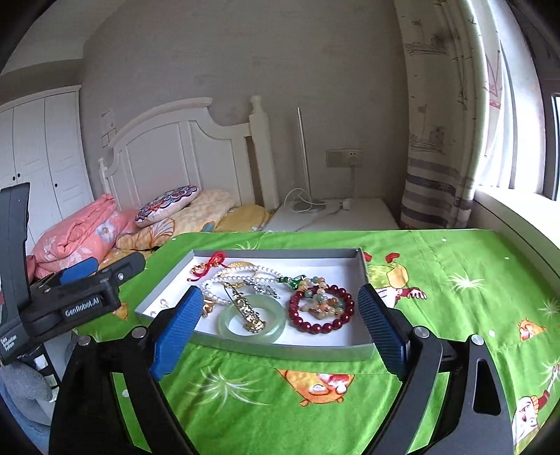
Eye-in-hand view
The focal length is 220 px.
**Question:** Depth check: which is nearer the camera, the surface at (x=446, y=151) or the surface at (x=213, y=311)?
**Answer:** surface at (x=213, y=311)

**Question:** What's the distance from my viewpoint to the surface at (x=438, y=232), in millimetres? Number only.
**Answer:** 357

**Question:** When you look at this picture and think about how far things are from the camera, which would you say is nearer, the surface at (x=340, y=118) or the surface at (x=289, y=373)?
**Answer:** surface at (x=289, y=373)

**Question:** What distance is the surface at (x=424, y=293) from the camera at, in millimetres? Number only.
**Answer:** 232

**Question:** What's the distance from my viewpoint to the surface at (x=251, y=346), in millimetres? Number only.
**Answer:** 185

